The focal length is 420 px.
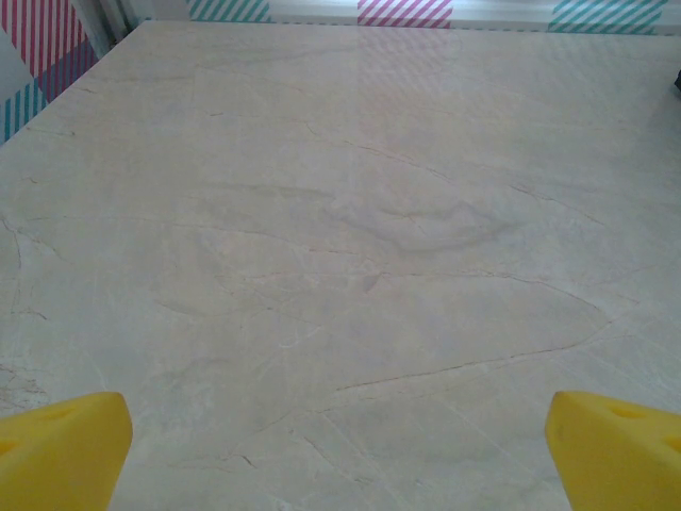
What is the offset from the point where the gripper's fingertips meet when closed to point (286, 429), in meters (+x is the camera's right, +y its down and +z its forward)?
(-0.018, 0.027, 0.058)

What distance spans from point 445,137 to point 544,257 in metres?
0.103

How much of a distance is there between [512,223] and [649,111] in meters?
0.155

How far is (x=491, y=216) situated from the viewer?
21.6 centimetres

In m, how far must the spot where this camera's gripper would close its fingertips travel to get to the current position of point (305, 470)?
0.062

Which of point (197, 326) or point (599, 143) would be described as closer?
point (197, 326)

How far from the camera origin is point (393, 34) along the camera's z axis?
1.195ft

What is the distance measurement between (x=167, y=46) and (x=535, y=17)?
329 millimetres

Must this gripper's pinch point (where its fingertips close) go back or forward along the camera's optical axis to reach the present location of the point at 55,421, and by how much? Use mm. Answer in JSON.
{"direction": "back", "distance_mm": 17}

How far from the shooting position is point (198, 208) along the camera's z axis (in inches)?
8.97

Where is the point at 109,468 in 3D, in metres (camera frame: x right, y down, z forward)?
(-0.047, 0.044, 0.086)

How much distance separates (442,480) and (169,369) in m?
0.110

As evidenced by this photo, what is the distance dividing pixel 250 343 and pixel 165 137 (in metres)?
0.169

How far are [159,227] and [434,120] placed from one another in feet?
0.603

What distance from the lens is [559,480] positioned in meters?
0.137

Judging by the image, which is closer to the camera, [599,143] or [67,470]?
[67,470]

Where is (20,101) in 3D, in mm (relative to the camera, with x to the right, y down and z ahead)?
(-267, -132, 352)

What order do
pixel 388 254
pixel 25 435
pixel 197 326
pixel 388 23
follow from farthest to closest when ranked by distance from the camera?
pixel 388 23, pixel 388 254, pixel 197 326, pixel 25 435

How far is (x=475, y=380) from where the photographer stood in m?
0.160

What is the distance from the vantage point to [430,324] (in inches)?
6.96

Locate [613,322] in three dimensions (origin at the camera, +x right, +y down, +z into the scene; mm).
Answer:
(117, 27, 174)

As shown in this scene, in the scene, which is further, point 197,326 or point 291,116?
point 291,116

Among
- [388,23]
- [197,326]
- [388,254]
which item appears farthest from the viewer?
[388,23]

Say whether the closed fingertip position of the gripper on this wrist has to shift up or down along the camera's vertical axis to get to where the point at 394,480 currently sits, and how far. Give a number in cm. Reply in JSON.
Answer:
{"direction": "down", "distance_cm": 3.9}

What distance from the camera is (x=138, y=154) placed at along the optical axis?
0.858 ft

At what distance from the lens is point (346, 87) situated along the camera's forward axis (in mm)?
306

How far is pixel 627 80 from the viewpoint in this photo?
0.986 ft
